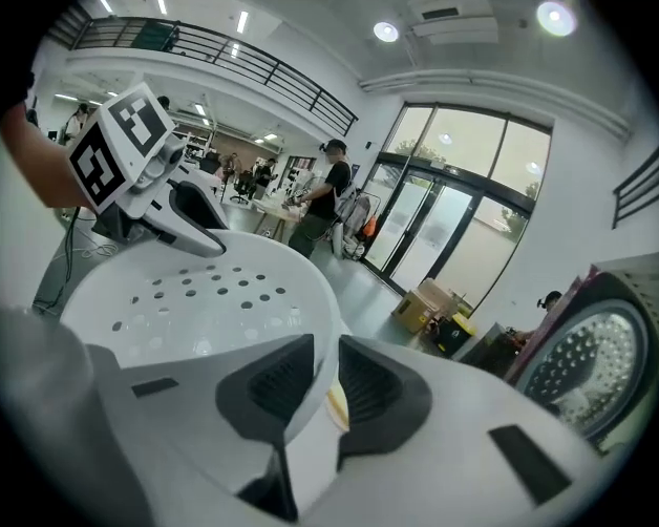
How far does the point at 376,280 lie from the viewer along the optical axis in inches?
130.03

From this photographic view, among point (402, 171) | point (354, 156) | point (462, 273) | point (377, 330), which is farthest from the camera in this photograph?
point (354, 156)

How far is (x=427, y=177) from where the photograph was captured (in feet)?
8.999

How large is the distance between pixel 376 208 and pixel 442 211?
137.7cm

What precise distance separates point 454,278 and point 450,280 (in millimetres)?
84

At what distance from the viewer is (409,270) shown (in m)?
3.023

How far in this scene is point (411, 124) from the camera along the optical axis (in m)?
2.920

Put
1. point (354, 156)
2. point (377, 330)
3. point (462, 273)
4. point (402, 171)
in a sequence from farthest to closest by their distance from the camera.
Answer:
point (354, 156), point (402, 171), point (462, 273), point (377, 330)

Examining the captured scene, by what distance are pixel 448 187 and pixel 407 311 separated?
8.160ft

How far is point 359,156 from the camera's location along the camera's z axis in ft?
12.272

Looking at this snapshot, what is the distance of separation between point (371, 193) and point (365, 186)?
316 millimetres

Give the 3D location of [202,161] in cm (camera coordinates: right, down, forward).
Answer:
(-231.3, -183.7, 207.3)

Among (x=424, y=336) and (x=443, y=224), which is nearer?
(x=424, y=336)

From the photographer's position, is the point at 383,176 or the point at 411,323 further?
the point at 383,176

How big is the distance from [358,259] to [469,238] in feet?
8.039

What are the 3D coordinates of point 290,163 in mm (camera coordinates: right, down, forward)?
(-1749, -4442, 6179)

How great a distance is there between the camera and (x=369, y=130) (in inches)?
137.96

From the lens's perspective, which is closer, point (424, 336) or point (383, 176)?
point (424, 336)

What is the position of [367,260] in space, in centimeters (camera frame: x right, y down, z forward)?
(93.3, -6.2, 378.5)

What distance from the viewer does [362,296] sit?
2.466 metres

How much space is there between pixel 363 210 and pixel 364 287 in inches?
70.60

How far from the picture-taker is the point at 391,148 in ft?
11.066

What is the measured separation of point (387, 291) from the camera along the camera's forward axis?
307.0cm
